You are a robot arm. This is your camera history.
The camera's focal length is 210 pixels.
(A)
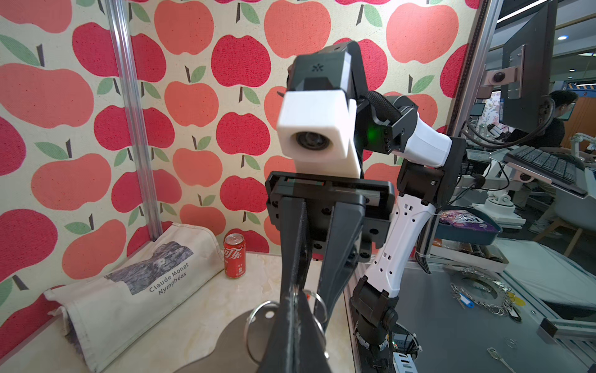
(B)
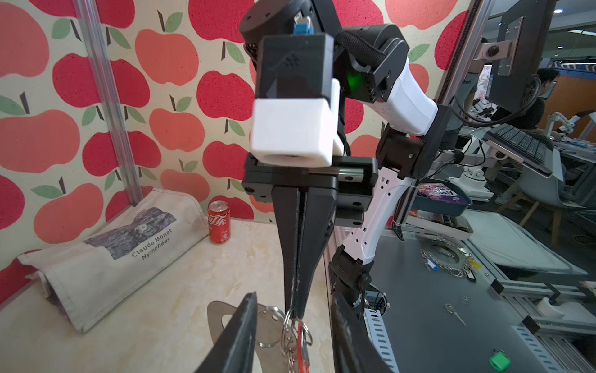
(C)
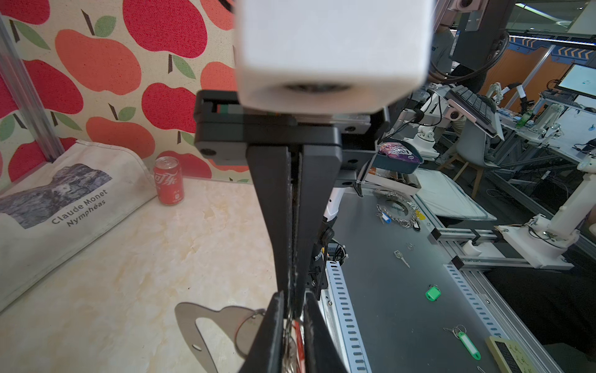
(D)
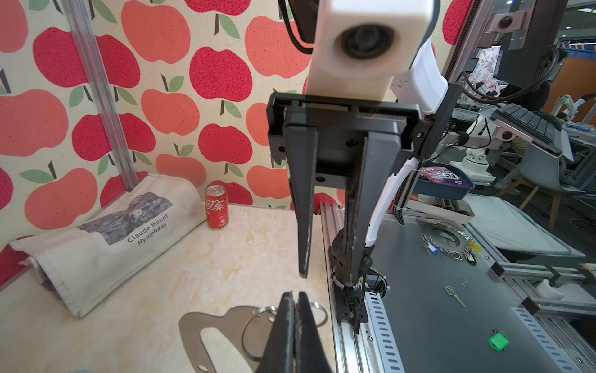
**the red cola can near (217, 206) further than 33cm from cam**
Yes

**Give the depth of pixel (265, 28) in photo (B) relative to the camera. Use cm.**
Approximately 14.2cm.

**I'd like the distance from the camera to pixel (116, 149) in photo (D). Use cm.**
I'd say 72.0cm.

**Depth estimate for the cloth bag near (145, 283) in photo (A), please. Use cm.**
It's about 51.2cm away.

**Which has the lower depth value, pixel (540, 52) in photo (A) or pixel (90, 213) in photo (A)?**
Closer: pixel (540, 52) in photo (A)

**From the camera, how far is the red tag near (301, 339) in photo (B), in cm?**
The camera is 12.8cm from the red tag near (301, 339) in photo (B).

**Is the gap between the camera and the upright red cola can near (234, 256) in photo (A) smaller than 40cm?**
No

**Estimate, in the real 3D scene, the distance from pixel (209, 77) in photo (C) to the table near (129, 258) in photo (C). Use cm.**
I'd say 46.4cm.

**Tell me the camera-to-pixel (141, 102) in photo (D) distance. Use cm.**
Roughly 67.1cm from the viewpoint.

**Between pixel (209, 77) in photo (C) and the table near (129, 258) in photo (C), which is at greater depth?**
The more distant is pixel (209, 77) in photo (C).

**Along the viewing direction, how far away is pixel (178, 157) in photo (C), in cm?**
About 71.1cm.

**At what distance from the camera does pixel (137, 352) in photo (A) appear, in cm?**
The camera is 44.4cm from pixel (137, 352) in photo (A).

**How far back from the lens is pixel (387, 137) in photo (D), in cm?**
Roughly 12.0cm from the viewpoint.

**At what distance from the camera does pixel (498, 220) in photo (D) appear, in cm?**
Roughly 98.6cm.

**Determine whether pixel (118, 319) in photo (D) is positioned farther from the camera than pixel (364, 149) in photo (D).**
Yes

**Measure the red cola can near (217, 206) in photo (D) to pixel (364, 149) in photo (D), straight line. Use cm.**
Roughly 55.3cm in a straight line.

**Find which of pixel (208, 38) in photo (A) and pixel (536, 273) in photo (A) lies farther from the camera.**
pixel (536, 273) in photo (A)

